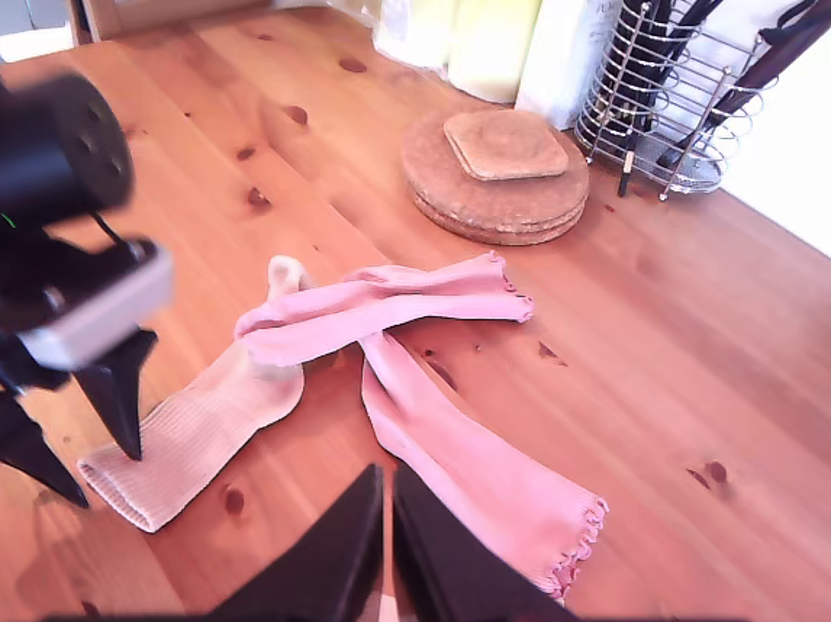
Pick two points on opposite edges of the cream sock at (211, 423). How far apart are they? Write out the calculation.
True size ≈ 14.0 cm
Endpoints: (109, 502), (286, 367)
Size in the image = √((286 − 109)² + (502 − 367)²) = 223 px
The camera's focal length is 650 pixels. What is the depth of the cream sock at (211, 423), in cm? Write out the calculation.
Depth = focal length × true size / size in the image = 650 × 14.0 / 223 = 40.8 cm
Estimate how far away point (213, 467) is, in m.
0.415
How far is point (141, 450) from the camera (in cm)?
40.5
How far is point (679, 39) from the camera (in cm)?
59.5
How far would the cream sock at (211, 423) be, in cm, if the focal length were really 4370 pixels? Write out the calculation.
Depth = focal length × true size / size in the image = 4370 × 14.0 / 223 = 274.3 cm
